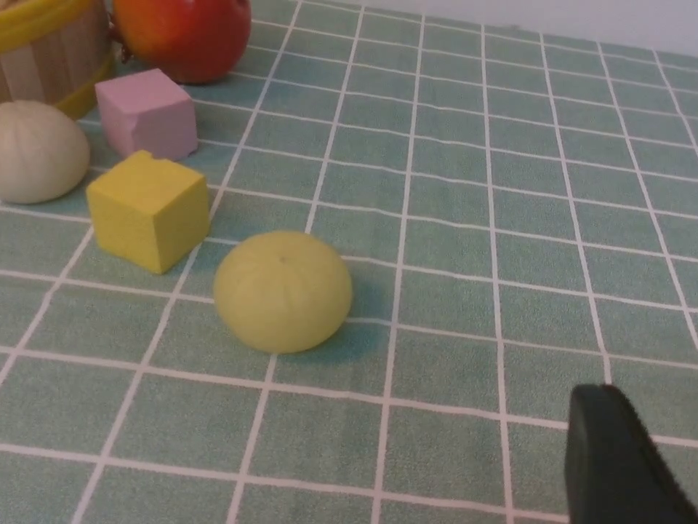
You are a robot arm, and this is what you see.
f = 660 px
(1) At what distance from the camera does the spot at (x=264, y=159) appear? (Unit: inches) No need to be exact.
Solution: 15 in.
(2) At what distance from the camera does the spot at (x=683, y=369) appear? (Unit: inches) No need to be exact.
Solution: 11 in.
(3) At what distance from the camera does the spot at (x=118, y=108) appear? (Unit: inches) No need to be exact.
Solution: 13 in.
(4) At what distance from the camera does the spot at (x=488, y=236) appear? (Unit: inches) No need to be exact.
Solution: 14 in.
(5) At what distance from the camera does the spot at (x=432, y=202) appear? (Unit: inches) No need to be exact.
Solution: 14 in.
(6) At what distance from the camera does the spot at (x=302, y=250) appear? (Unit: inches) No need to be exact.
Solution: 11 in.
